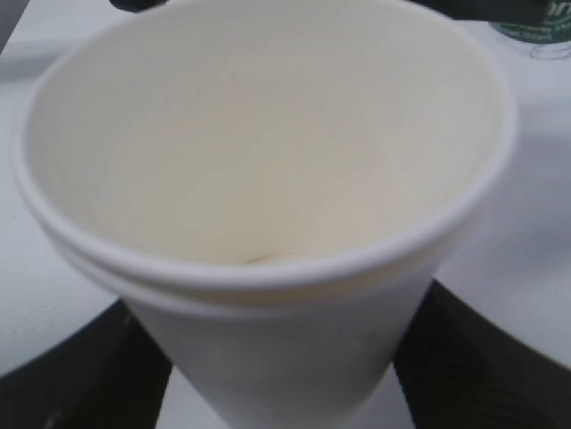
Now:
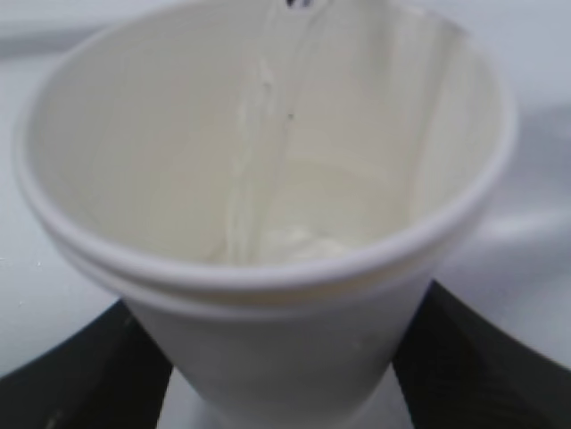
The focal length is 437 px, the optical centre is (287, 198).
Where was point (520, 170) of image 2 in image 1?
[507, 171]
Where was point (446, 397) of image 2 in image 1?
on the gripper
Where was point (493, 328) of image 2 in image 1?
on the gripper
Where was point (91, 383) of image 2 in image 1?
on the gripper
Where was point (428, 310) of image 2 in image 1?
on the gripper
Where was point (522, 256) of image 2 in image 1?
[506, 245]
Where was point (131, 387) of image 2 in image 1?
on the gripper
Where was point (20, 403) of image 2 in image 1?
on the gripper
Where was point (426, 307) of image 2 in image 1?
on the gripper
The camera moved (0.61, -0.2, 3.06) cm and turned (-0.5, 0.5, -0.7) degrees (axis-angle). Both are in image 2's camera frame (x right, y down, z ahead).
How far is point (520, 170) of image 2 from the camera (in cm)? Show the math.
Match in image 1: (507, 171)
Lens distortion: small
Without the rotation = (507, 171) rotated by (0.5, -0.5, 0.7) degrees = (503, 170)
Disparity in x = 503 − 520 = -17 px
Pixels from centre = 503 − 287 = 216 px
Depth = (focal length × move right − pixels from centre × move ahead) ÷ disparity = (437 × 0.61 − 216 × 3.06) ÷ (-17) = (266.57 − 660.96) ÷ (-17) = -394.39 ÷ (-17) = 23.2 cm
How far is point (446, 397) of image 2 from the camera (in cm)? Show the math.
Match in image 1: it moves with the camera, so can't triangulate
Depth by eye ≈ 8.4 cm
